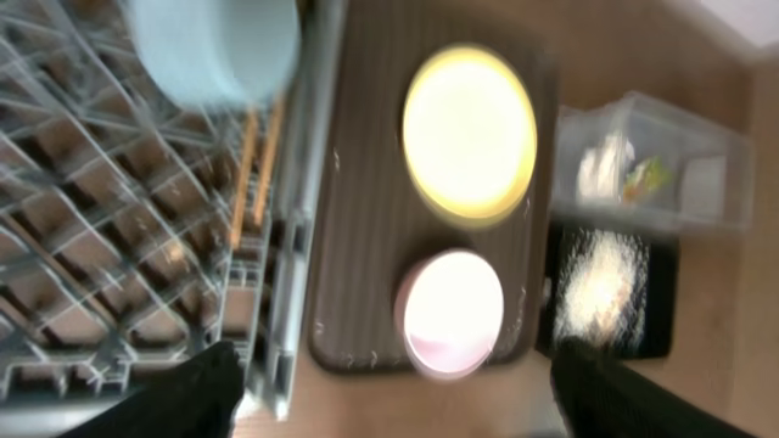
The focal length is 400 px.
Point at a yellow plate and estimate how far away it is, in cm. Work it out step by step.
Position in the image: (469, 119)
Opposite edges: (469, 45), (469, 225)
Size in pixels = 225 - 45 = 180 px
Actual size ≈ 20.3 cm
Distance = focal length * actual size / size in pixels = 400 * 20.3 / 180 = 45.1 cm
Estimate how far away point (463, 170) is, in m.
0.45
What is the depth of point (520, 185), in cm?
47.0
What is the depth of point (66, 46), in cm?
27.5
